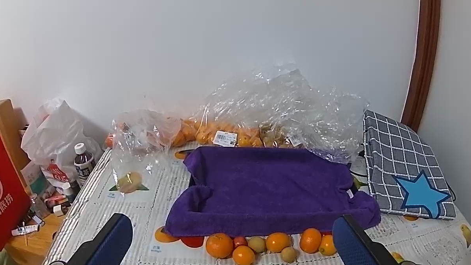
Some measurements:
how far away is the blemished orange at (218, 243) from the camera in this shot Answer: Approximately 13.3 inches
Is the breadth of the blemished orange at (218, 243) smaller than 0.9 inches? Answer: No
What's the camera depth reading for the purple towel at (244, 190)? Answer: Approximately 18.7 inches
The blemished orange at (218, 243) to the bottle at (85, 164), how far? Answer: Approximately 16.7 inches
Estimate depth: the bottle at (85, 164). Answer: Approximately 21.2 inches
